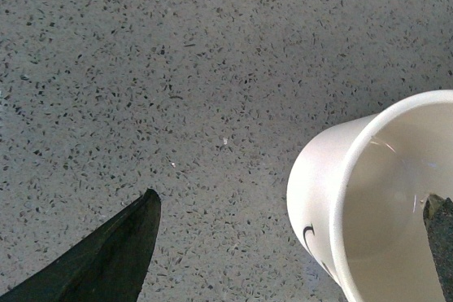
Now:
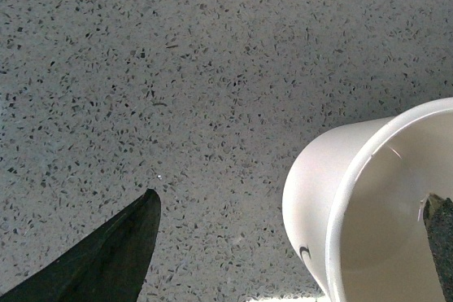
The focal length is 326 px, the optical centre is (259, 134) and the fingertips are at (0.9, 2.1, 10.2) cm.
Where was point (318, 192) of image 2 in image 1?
[321, 179]
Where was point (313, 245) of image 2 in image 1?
[318, 228]
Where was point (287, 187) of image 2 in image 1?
[291, 178]
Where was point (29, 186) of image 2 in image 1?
[53, 168]
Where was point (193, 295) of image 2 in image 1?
[200, 278]
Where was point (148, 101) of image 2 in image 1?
[165, 94]
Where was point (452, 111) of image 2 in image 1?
[442, 102]
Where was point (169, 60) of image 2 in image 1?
[186, 58]
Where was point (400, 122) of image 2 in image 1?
[394, 111]
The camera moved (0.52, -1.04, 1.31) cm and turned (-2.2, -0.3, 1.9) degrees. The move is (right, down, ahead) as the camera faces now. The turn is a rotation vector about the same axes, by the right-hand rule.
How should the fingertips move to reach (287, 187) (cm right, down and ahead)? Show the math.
Same point in image 1: (291, 178)
Lens distortion: small
Without the rotation = (291, 178) rotated by (2.2, 0.3, -1.9) degrees = (294, 164)
Disparity in y = 164 - 187 = -23 px
Pixels from centre = 164 - 134 = 30 px
Depth = (focal length × move down - pixels from centre × move ahead) / disparity = (326 × (-1.04) - 30 × 1.31) / (-23) = (-339.04 - 39.3) / (-23) = -378.34 / (-23) = 16.4 cm
Right of the camera = (x - centre x) × depth / focal length = (287 - 259) × 16.4 / 326 = 1.4 cm
Down from the camera = (y - centre y) × depth / focal length = (187 - 134) × 16.4 / 326 = 2.7 cm
Offset = (right, down, depth) - fingertips = (1.4, 2.7, 16.4) - (0.9, 2.1, 10.2) = (0.5, 0.6, 6.2) cm
If I closed now, would that point be between the fingertips? no
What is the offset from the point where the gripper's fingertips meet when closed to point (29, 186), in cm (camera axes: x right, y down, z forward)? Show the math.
Same point in image 1: (53, 168)
Lens distortion: small
Without the rotation = (53, 168) rotated by (2.2, 0.3, -1.9) degrees = (57, 162)
Disparity in x = 57 - 29 = 28 px
Pixels from centre = 57 - 259 = -202 px
Depth = (focal length × move right - pixels from centre × move ahead) / disparity = (326 × 0.52 - (-202) × 1.31) / 28 = (169.52 - (-264.62)) / 28 = 434.14 / 28 = 15.5 cm
Right of the camera ≈ -11.1 cm
Down from the camera ≈ 2.5 cm
Offset = (right, down, depth) - fingertips = (-11.1, 2.5, 15.5) - (0.9, 2.1, 10.2) = (-12.0, 0.4, 5.3) cm
If I closed now, would that point be between the fingertips? no
